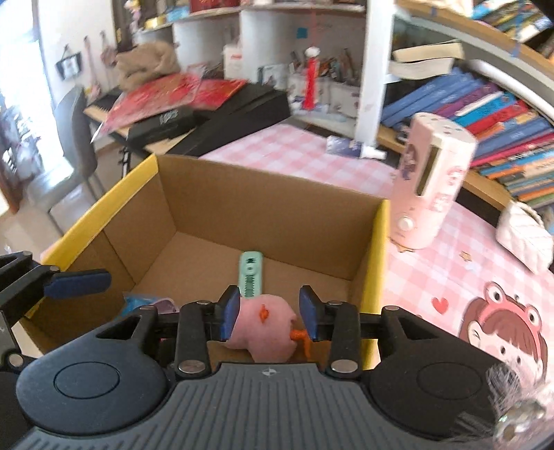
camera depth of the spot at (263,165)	0.445 m
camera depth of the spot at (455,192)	0.242 m
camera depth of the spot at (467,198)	0.379 m
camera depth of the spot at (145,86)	0.742 m
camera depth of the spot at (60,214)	1.494 m
